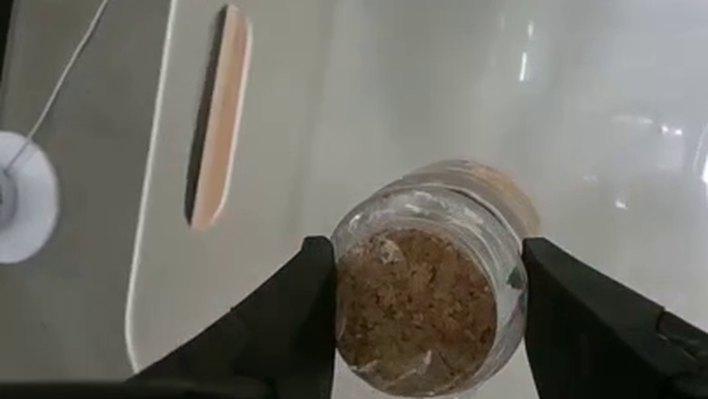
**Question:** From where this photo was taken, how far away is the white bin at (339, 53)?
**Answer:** ~18.4 cm

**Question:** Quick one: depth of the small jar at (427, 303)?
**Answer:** ~9.2 cm

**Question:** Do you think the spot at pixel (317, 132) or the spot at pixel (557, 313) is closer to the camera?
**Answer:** the spot at pixel (557, 313)

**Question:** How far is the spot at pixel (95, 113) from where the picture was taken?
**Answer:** ~124.9 cm

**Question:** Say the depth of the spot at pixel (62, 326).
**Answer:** ~132.5 cm

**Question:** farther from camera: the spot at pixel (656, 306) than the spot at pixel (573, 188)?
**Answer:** nope

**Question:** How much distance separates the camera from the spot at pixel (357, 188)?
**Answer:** ~18.5 cm

